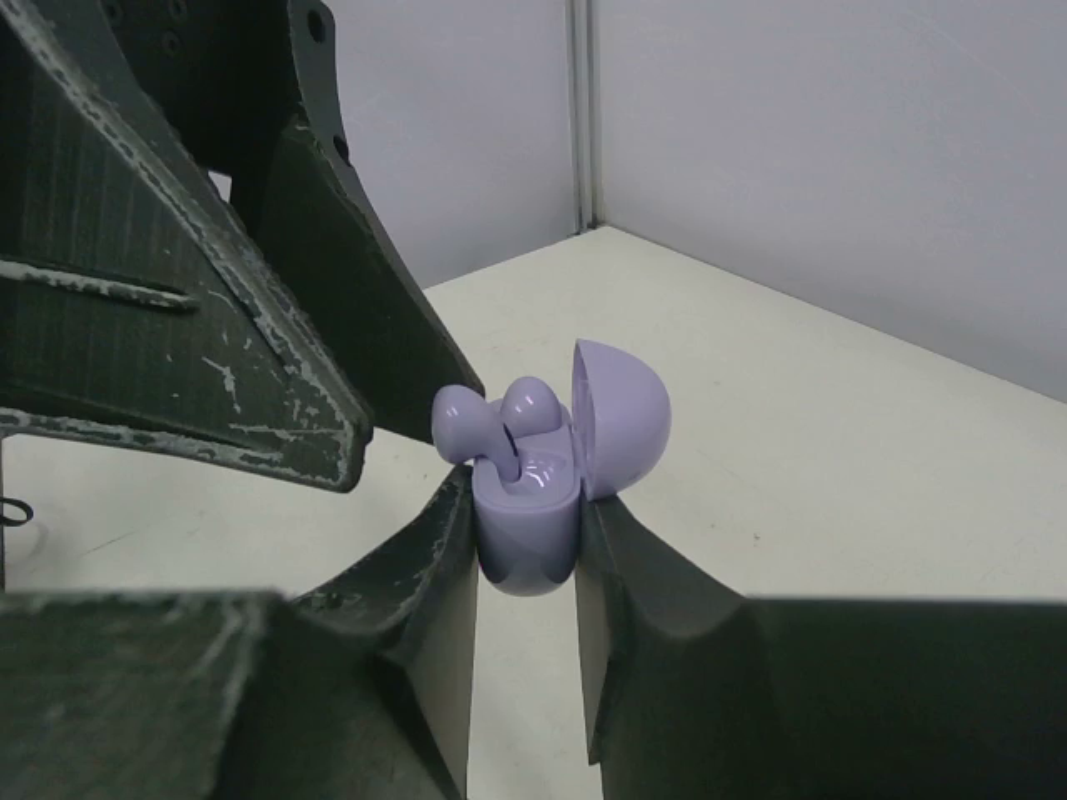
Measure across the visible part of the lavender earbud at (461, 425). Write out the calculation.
True size ≈ 1.6 cm
Opposite edges: (432, 416), (512, 443)
Apparent size = √((512 - 432)² + (443 - 416)²) = 84 px
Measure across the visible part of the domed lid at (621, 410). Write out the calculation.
True size ≈ 2.7 cm
Opposite edges: (621, 350), (621, 490)
Apparent size = 490 - 350 = 140 px
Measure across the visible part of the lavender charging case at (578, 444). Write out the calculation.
True size ≈ 4.9 cm
Opposite edges: (482, 569), (643, 362)
Apparent size = √((643 - 482)² + (569 - 362)²) = 262 px
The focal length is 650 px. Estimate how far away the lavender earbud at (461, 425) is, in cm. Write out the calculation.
Distance from the camera = focal length × true size / apparent size = 650 × 1.6 / 84 = 12.4 cm
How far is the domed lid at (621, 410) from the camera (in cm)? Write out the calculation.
Distance from the camera = focal length × true size / apparent size = 650 × 2.7 / 140 = 12.5 cm
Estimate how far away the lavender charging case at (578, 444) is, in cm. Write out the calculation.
Distance from the camera = focal length × true size / apparent size = 650 × 4.9 / 262 = 12.2 cm
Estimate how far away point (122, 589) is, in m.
0.417
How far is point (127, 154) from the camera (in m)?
0.095
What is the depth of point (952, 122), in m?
0.511
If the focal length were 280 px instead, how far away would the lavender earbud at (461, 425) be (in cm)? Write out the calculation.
Distance from the camera = focal length × true size / apparent size = 280 × 1.6 / 84 = 5.3 cm
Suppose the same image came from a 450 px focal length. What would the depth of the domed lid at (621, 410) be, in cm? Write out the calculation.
Distance from the camera = focal length × true size / apparent size = 450 × 2.7 / 140 = 8.7 cm
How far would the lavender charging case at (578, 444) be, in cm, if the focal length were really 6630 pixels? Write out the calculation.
Distance from the camera = focal length × true size / apparent size = 6630 × 4.9 / 262 = 124.0 cm
